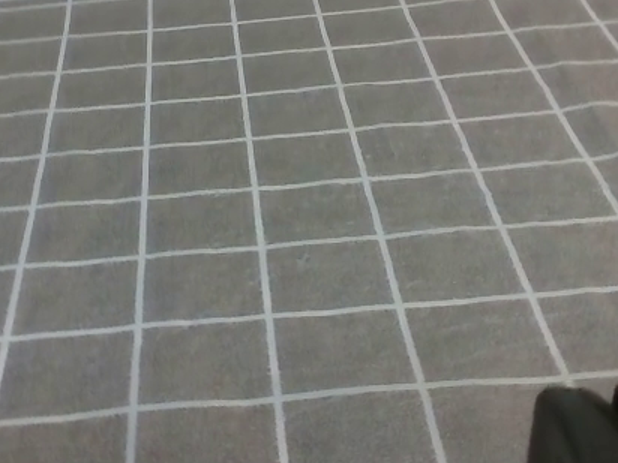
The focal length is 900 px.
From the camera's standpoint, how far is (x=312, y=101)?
0.466 metres

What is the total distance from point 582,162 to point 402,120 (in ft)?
0.282

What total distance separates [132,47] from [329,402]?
0.284m

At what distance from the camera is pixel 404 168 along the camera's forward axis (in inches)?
16.50

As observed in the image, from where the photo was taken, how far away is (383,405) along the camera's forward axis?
1.027 ft

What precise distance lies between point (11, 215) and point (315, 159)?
14.2 centimetres

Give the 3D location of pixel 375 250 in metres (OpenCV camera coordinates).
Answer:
(0.027, 0.008, 0.374)

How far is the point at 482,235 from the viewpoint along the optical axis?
381 mm

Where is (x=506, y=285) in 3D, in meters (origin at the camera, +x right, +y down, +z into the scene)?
(0.076, 0.021, 0.358)

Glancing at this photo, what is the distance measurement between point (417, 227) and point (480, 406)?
96 millimetres

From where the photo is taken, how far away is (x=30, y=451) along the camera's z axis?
11.76 inches

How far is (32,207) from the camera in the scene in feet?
1.316

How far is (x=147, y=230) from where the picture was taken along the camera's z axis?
38.8 cm

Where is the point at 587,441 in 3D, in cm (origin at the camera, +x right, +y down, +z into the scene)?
(2.9, 2.2, 9.7)

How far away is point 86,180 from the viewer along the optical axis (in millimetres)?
417

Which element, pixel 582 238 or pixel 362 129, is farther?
pixel 362 129

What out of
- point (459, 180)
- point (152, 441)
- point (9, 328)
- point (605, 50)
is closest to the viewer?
point (152, 441)

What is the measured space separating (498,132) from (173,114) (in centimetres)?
16.1

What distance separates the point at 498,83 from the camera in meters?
0.473

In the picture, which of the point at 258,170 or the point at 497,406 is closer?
the point at 497,406

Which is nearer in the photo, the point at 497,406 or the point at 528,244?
the point at 497,406

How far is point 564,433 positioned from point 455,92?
1.254 feet

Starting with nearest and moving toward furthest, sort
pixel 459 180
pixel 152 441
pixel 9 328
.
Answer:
pixel 152 441, pixel 9 328, pixel 459 180
